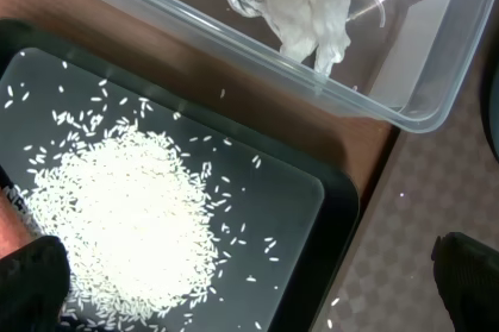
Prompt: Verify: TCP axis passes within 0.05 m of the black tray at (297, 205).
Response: No

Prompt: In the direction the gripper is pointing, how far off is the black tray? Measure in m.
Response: 0.167 m

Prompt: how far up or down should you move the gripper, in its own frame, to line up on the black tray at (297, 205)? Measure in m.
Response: 0.119 m down

